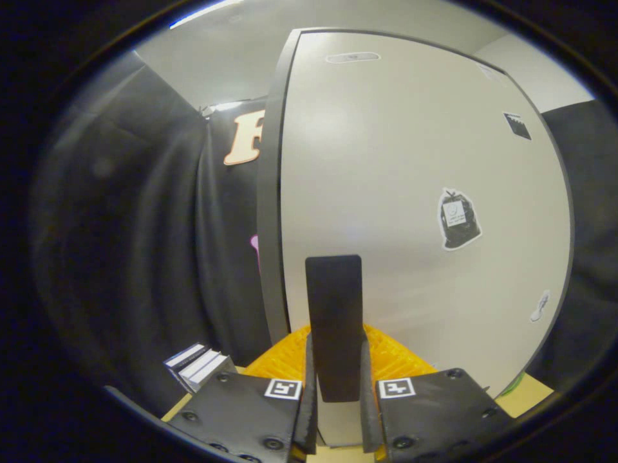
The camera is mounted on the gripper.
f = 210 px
Q: In this picture, how far from the camera is the black bag sticker, in centimeters?
A: approx. 13.4 cm
Q: Estimate the distance between the camera and pixel [294, 208]. I need it in centimeters.
A: approx. 14.4 cm
Q: Is there a flat black handle in this image? (yes/no)
A: yes
